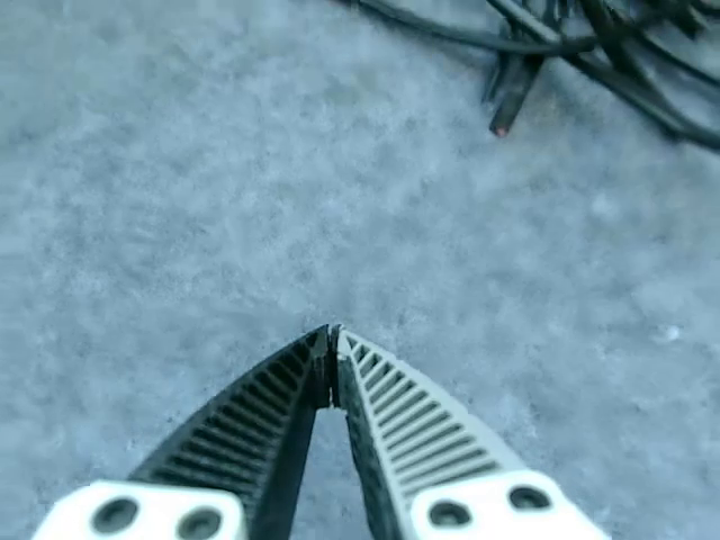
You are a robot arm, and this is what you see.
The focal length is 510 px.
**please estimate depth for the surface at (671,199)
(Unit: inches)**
5.2 in

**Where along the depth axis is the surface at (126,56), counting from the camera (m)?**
0.178 m

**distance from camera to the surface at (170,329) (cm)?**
15.7 cm

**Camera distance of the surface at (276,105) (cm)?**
16.1 cm

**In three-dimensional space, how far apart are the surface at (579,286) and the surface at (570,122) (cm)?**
4.6 cm

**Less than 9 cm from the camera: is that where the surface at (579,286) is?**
no

